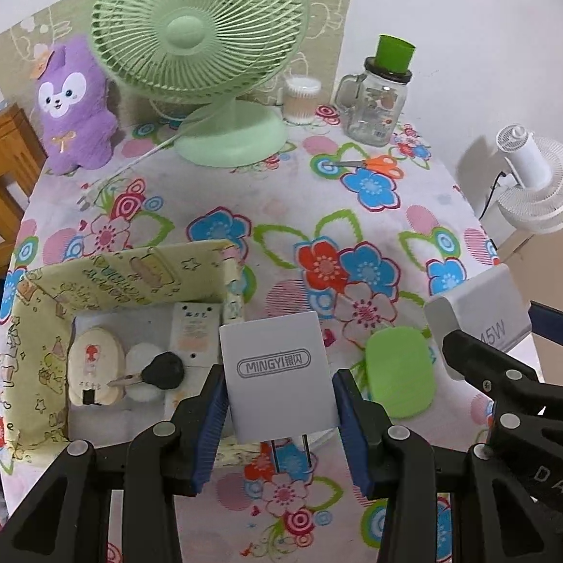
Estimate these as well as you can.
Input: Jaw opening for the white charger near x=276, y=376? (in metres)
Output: 0.037m
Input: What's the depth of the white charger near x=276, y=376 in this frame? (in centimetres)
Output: 10.4cm
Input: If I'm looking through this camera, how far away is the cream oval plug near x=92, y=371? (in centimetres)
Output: 23.4cm
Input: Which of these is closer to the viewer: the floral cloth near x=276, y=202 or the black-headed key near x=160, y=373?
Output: the black-headed key
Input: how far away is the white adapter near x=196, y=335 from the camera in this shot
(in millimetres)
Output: 250mm
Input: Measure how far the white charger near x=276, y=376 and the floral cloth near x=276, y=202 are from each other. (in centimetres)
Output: 29.0cm
